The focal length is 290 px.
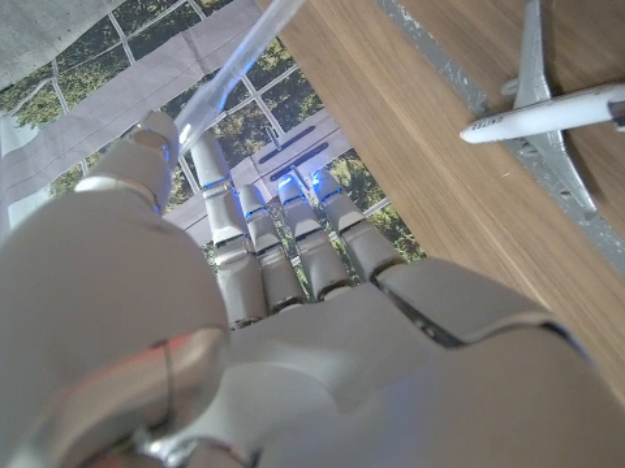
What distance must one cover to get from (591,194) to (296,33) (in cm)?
49.5

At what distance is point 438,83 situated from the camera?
285mm

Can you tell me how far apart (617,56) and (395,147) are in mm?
252

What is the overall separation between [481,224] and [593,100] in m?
0.17

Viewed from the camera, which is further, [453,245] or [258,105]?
[258,105]

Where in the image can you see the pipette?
[238,64]

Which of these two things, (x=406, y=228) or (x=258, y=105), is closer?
(x=406, y=228)

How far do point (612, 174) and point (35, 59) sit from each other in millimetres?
1139

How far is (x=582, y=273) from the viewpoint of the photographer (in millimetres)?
248

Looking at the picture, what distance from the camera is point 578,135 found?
202 mm

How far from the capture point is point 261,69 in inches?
24.77

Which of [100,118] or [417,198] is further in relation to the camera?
[100,118]

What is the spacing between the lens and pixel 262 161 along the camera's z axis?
1.834 ft

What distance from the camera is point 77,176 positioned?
590mm

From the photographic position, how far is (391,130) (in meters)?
0.40

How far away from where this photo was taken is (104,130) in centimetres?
62.2

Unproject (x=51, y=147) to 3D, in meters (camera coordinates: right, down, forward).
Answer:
(-0.613, -0.187, 0.625)

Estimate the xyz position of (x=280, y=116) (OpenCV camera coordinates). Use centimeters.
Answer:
(-6.7, -21.7, 58.7)
